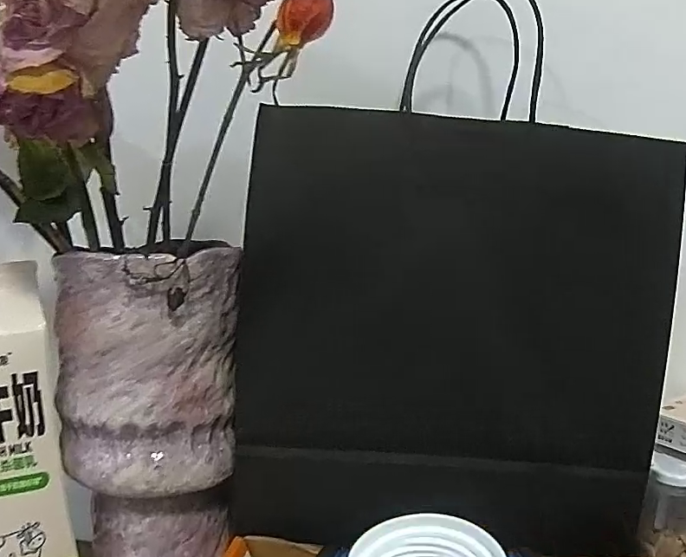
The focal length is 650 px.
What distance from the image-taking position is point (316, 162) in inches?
14.32

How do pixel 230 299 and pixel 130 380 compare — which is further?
pixel 230 299

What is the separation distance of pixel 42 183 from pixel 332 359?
0.209m

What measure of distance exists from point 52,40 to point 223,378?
22.2cm

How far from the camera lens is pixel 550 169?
347 millimetres

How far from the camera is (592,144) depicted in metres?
0.341

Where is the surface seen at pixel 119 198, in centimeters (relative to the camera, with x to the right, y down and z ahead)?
(-17.5, -6.7, 48.4)

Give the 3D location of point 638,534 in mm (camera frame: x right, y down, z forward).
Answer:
(186, 157, 353)

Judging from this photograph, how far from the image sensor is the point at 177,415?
1.197 feet

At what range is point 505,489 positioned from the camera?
35.6 cm

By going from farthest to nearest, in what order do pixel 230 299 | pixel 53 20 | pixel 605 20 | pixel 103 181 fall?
1. pixel 605 20
2. pixel 230 299
3. pixel 103 181
4. pixel 53 20

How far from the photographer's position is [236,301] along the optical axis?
0.389m

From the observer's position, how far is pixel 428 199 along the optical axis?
35.8cm

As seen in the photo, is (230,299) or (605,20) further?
(605,20)

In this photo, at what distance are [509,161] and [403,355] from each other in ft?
0.411

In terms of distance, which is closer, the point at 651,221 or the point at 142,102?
the point at 651,221

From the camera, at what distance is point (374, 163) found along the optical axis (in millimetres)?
361

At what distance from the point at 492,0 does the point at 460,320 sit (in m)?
0.256

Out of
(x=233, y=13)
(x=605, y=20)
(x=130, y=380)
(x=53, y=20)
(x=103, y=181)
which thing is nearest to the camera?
(x=53, y=20)

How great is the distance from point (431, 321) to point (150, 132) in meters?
0.269

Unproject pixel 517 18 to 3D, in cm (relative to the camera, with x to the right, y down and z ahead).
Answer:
(12.2, -20.0, 44.7)

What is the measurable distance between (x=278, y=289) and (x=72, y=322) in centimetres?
12.6

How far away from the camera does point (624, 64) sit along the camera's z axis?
44.3 cm
